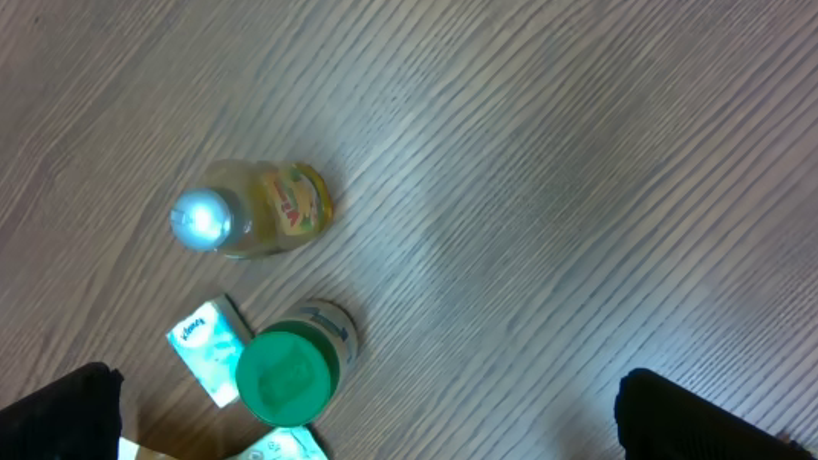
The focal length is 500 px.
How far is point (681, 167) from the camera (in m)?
0.35
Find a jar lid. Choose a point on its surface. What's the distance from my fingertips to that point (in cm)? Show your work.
Where the fingertips would meet: pixel (379, 392), depth ~ 9.5 cm
Jar lid: pixel (285, 382), depth ~ 32.4 cm
Ahead = object depth - fingertip depth = 32.4 - 9.5 = 22.9 cm
Right of the fingertips ~ -6.2 cm
Down from the fingertips ~ 7.8 cm
Distance = sqrt(ahead**2 + right**2 + down**2) = sqrt(22.9**2 + (-6.2)**2 + 7.8**2) = 25.0 cm
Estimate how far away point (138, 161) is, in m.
0.42
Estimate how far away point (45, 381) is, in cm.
45.2
